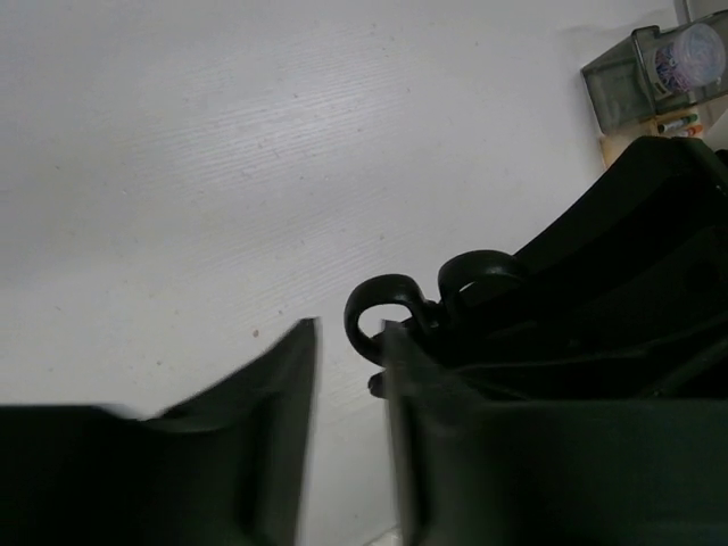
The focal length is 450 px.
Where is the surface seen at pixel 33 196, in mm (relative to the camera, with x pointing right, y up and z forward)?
(-217, 54, 286)

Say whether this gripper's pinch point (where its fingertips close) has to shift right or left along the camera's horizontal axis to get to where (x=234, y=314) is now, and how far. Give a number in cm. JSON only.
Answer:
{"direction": "left", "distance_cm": 9.4}

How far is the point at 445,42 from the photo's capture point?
39.3 centimetres

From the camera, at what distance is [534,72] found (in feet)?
1.408

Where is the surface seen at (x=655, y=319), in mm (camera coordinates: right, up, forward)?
(75, -10, 115)

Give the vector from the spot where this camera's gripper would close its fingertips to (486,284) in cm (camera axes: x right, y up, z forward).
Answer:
(4.7, 1.4, 0.3)

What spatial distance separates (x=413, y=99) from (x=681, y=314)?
0.320 meters

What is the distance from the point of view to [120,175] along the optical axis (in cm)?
30.3

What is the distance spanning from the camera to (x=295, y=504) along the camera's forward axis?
0.100m

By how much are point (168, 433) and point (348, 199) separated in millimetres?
332

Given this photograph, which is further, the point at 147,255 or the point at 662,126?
the point at 662,126

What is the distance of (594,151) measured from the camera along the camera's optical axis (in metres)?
0.460

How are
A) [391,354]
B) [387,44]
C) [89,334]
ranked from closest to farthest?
[391,354] → [89,334] → [387,44]

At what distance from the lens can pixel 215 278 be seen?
328 millimetres

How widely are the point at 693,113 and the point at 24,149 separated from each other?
0.588 metres

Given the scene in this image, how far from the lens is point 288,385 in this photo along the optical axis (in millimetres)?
90

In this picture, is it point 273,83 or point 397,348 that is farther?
point 273,83

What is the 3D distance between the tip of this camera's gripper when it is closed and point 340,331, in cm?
21.8

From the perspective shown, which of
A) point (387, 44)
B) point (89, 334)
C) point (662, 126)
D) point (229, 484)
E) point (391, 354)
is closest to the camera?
point (229, 484)

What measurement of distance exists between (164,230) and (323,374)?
0.534ft

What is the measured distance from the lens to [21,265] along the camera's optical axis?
0.284m

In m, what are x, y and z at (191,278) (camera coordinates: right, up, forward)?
(-0.127, 0.001, 0.322)

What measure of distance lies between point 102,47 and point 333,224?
0.653ft

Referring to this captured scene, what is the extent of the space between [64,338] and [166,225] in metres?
0.100

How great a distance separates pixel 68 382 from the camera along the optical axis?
29.6cm

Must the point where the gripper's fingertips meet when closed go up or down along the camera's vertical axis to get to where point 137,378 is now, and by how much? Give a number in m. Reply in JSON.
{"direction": "down", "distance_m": 0.053}

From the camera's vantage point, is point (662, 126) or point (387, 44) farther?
point (662, 126)
